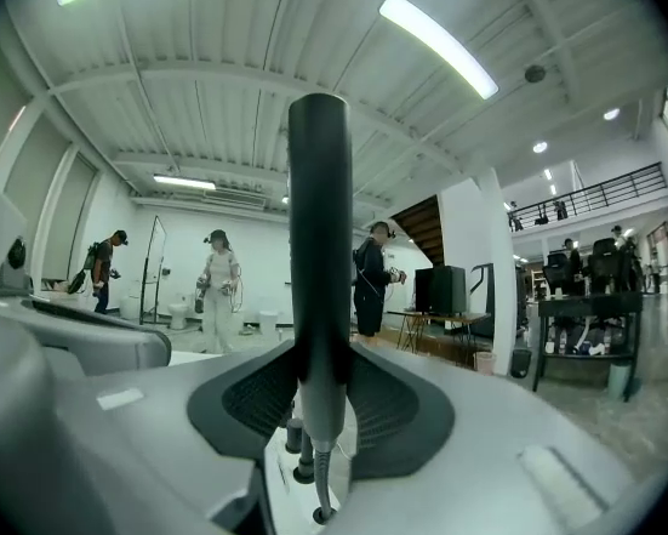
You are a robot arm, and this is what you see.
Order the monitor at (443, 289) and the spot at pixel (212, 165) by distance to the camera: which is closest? the monitor at (443, 289)
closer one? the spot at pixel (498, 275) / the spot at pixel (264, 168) The spot at pixel (498, 275), it seems.
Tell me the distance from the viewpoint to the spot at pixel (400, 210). Maybe 3.54 m.
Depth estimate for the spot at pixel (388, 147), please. Around 2.19 m.
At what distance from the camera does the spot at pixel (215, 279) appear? The depth is 1.89 m.
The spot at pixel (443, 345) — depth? Depth: 2.34 m.
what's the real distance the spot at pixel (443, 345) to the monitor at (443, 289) Straight line: 1.19 m.
